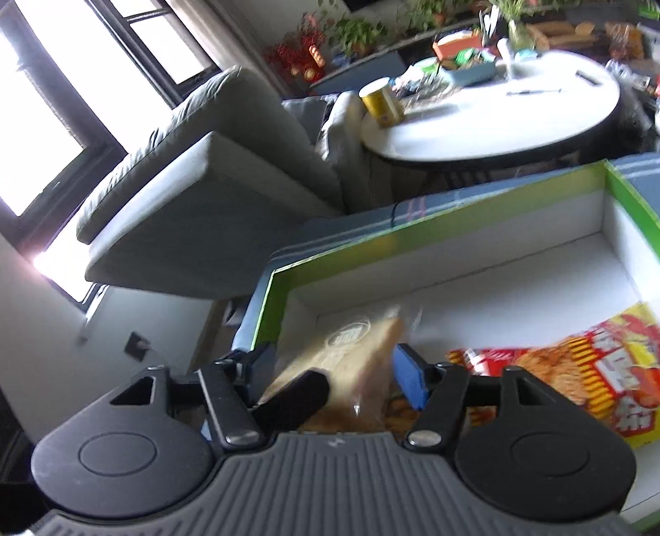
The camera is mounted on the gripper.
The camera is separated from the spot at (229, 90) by 383 millimeters.
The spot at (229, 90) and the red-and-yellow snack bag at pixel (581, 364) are 491 millimeters apart.
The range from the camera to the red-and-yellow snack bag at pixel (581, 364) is 106 millimeters.
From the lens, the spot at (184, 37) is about 1504 millimeters away.
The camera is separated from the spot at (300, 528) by 35 millimeters.
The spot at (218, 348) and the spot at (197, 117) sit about 1002 millimeters from each other.
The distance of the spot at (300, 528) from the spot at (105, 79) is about 1833 millimeters.
